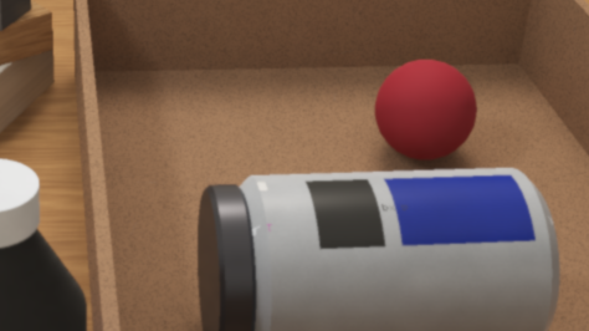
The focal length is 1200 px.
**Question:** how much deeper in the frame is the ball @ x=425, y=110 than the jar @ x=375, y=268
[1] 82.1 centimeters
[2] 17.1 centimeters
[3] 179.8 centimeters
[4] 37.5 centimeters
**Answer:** 2

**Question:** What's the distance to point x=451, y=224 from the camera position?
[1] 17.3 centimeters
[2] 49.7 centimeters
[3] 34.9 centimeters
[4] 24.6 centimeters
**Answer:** 2

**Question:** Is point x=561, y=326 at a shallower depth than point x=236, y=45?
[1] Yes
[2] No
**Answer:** 1

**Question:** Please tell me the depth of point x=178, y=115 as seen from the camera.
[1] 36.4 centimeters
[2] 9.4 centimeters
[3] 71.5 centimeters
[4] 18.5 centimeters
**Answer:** 3

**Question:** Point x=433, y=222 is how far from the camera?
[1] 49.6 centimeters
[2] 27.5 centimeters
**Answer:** 1

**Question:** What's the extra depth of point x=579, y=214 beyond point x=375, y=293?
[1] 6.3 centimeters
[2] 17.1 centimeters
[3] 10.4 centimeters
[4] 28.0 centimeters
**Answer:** 2

